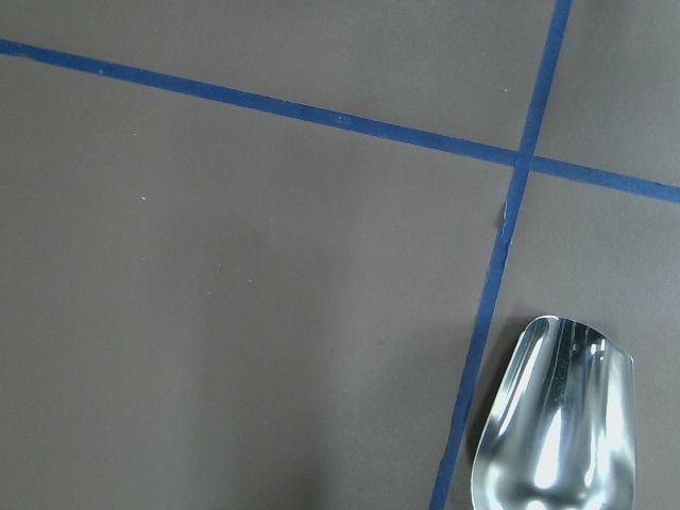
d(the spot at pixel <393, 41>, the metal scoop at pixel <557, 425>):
0.267 metres
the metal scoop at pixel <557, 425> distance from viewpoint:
0.310 metres
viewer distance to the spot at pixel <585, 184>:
0.319 metres
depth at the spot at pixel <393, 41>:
0.320 metres
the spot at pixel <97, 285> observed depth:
0.338 metres
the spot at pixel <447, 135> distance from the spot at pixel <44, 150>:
0.273 metres
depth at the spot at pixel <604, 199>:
0.319 metres
